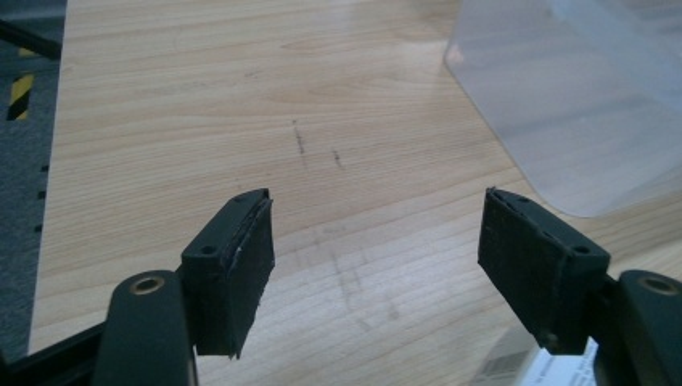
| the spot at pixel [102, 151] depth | 22 centimeters |
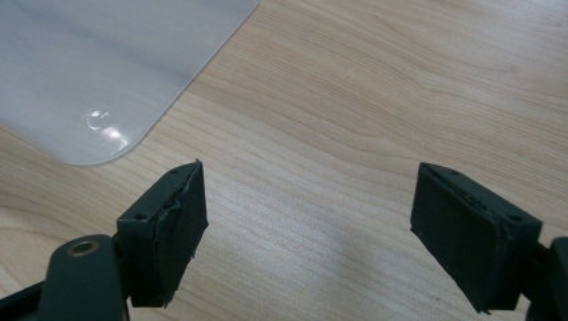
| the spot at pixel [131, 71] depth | 17 centimeters |
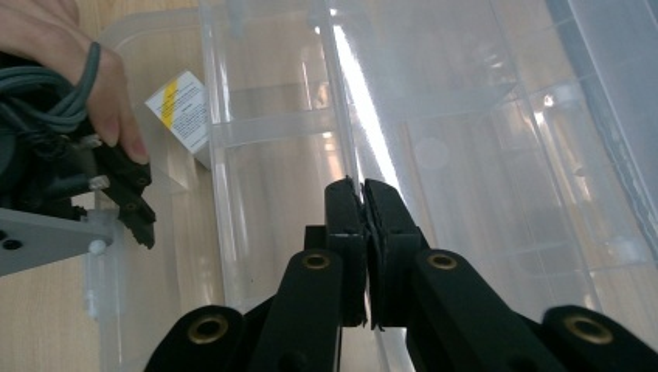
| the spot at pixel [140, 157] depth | 18 centimeters |
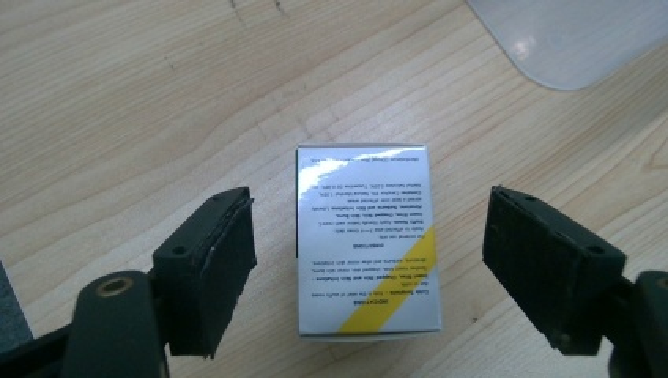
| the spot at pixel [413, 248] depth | 11 centimeters |
